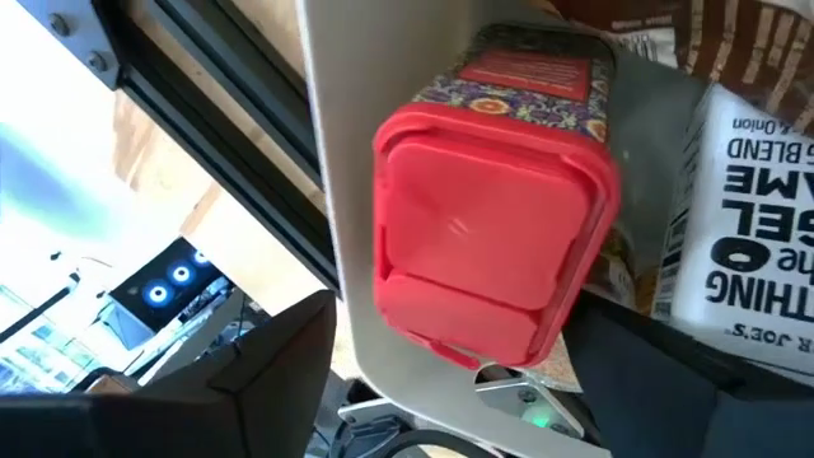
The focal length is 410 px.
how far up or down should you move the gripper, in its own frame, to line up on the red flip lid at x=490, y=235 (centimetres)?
3 cm up
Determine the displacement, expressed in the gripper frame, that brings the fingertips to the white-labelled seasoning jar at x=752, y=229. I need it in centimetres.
6 cm to the right, 3 cm up, 2 cm back
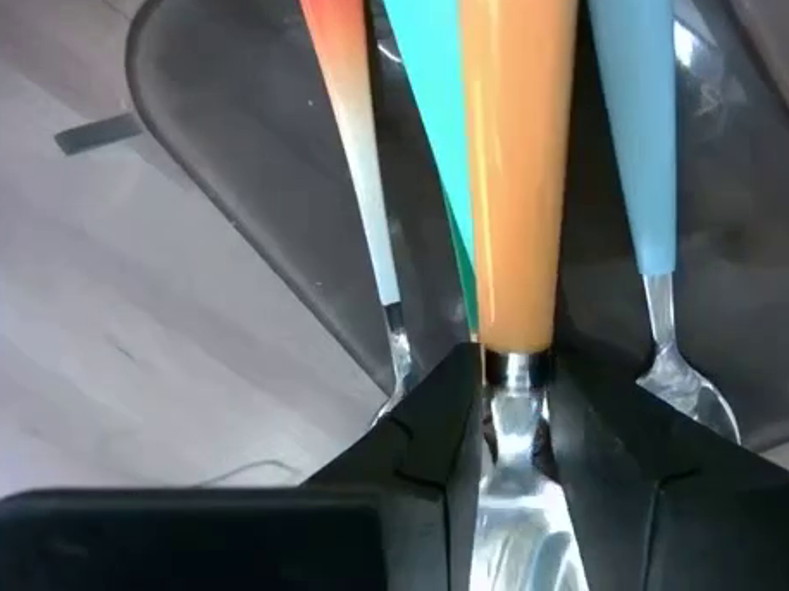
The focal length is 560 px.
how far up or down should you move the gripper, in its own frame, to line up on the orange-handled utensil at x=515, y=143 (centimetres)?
5 cm up
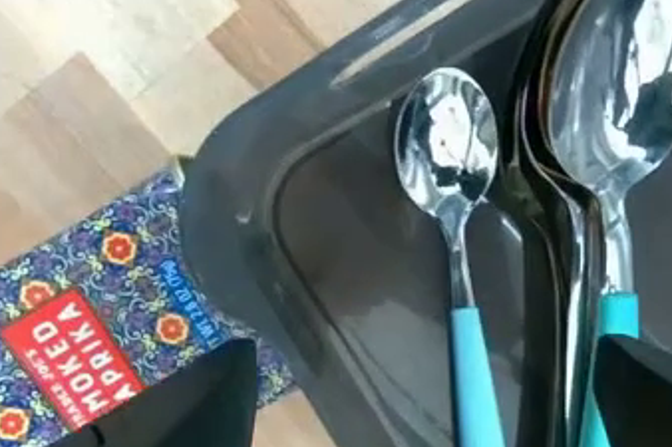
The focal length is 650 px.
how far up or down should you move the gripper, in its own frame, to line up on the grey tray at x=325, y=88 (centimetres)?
4 cm up
